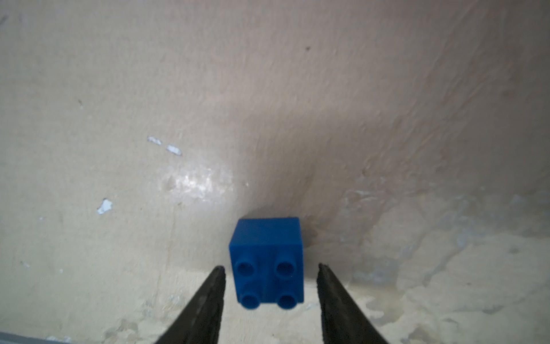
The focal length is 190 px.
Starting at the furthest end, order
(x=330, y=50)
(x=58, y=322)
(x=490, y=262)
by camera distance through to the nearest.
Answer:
(x=58, y=322) > (x=490, y=262) > (x=330, y=50)

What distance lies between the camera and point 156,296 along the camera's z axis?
123 millimetres

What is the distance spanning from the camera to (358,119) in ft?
0.277

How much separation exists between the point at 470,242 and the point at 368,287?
0.055 m

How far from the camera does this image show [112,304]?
5.03 inches

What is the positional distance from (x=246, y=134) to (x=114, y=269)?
115 millimetres

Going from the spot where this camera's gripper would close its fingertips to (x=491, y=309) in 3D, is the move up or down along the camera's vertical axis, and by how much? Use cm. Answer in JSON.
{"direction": "down", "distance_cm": 2.2}

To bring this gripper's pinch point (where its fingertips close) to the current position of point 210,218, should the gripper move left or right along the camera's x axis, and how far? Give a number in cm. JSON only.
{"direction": "left", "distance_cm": 3.3}

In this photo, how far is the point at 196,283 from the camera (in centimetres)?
11.7

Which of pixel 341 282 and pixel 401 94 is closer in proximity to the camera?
pixel 401 94

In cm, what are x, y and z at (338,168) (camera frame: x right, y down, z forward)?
(3.1, -0.1, 9.1)

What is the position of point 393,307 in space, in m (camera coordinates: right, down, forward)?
(0.070, 0.074, 0.111)

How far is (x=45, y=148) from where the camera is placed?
0.097 meters

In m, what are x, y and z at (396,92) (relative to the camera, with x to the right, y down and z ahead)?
(0.052, -0.030, 0.081)

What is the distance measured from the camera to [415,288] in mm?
107

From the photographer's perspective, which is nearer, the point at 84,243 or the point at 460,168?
the point at 460,168

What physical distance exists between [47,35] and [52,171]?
60mm

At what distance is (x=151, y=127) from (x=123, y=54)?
2.9 centimetres

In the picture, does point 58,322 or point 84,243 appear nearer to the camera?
point 84,243

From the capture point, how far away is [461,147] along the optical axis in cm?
8.5

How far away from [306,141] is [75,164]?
117 mm

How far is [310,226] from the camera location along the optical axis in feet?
0.326

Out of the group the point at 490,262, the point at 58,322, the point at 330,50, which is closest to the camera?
the point at 330,50

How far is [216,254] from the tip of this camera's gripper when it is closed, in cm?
3.6

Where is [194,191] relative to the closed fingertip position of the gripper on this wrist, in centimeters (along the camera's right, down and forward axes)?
(-4.0, -4.0, 0.4)

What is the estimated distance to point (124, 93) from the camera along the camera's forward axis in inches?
3.44

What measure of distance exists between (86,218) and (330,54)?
0.149 meters
